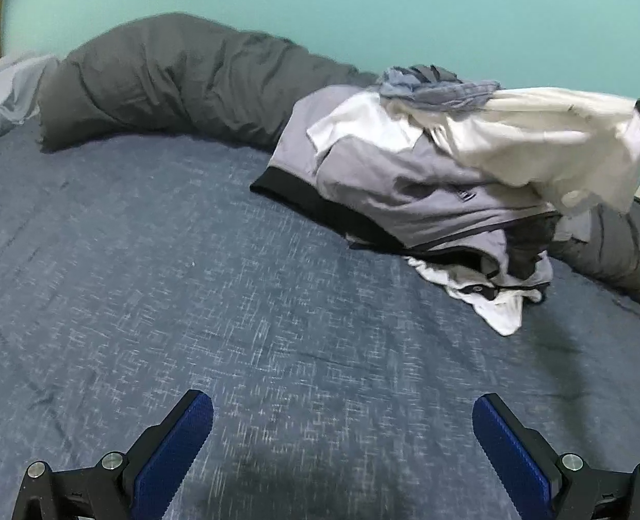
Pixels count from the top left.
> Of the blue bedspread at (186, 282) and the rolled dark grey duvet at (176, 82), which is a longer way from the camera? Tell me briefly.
The rolled dark grey duvet is farther.
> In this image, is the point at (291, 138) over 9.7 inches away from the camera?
Yes.
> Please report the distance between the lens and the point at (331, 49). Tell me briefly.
Around 28.4 inches.
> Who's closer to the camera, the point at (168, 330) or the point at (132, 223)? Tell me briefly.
The point at (168, 330) is closer.
